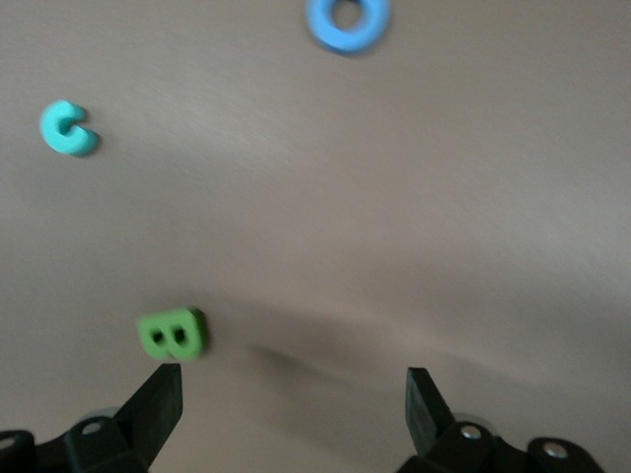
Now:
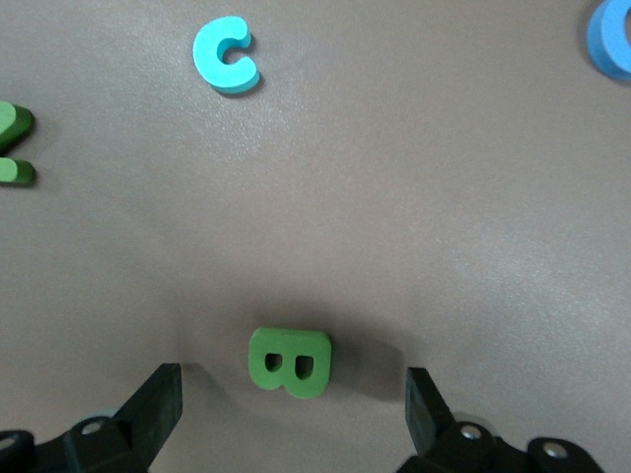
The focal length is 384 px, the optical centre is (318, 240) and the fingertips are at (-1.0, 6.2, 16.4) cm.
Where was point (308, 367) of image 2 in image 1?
[183, 334]
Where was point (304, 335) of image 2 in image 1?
[173, 312]
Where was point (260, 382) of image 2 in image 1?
[152, 353]
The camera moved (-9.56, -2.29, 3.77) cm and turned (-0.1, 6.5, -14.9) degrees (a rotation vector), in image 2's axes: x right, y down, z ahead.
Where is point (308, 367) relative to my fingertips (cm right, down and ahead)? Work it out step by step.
Match in image 1: (183, 334)
Lens distortion: small
Without the rotation = (183, 334) rotated by (0.1, -6.5, 14.9) degrees = (111, 293)
Parallax in x = 111 - 308 = -197 px
Pixels from centre = 111 - 318 = -207 px
Depth = (focal length * move right - pixels from centre * move ahead) / parallax = (384 * (-9.56) - (-207) * 3.77) / (-197) = (-3671.04 - (-780.39)) / (-197) = -2890.65 / (-197) = 14.7 cm
Right of the camera = (x - centre x) * depth / focal length = (308 - 318) * 14.7 / 384 = -0.4 cm
Down from the camera = (y - centre y) * depth / focal length = (367 - 240) * 14.7 / 384 = 4.9 cm
From the fingertips = (right, down, depth) - fingertips = (-0.4, 4.9, 14.7) - (-1.0, 6.2, 16.4) = (0.6, -1.3, -1.7) cm
Between the fingers? maybe
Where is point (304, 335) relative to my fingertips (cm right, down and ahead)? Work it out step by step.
Match in image 1: (173, 312)
Lens distortion: small
Without the rotation = (173, 312) rotated by (0.1, -6.5, 14.9) degrees = (107, 268)
Parallax in x = 107 - 304 = -197 px
Pixels from centre = 107 - 318 = -211 px
Depth = (focal length * move right - pixels from centre * move ahead) / parallax = (384 * (-9.56) - (-211) * 3.77) / (-197) = (-3671.04 - (-795.47)) / (-197) = -2875.57 / (-197) = 14.6 cm
Right of the camera = (x - centre x) * depth / focal length = (304 - 318) * 14.6 / 384 = -0.5 cm
Down from the camera = (y - centre y) * depth / focal length = (335 - 240) * 14.6 / 384 = 3.6 cm
From the fingertips = (right, down, depth) - fingertips = (-0.5, 3.6, 14.6) - (-1.0, 6.2, 16.4) = (0.5, -2.6, -1.8) cm
Between the fingers? no
